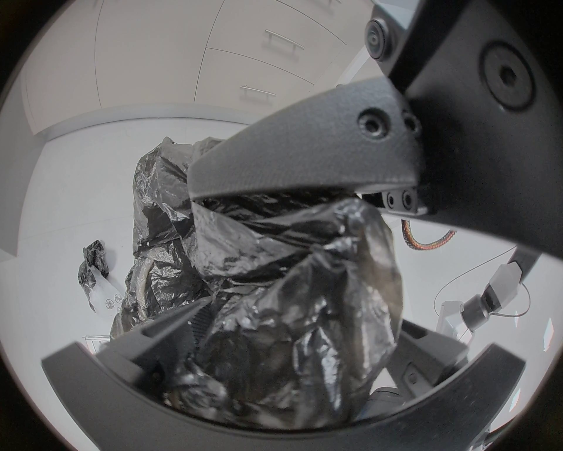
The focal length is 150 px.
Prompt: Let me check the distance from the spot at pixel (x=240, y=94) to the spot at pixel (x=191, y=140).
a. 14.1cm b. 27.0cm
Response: b.

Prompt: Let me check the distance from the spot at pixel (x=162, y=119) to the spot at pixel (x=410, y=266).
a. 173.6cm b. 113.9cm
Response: a.

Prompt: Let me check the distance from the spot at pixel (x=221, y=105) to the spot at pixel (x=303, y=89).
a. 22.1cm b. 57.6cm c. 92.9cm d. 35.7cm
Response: d.

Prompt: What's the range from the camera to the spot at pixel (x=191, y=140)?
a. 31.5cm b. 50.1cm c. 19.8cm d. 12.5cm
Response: b.

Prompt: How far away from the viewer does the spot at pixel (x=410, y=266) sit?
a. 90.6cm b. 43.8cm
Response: a.

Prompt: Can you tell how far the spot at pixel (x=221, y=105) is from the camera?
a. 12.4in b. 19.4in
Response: b.

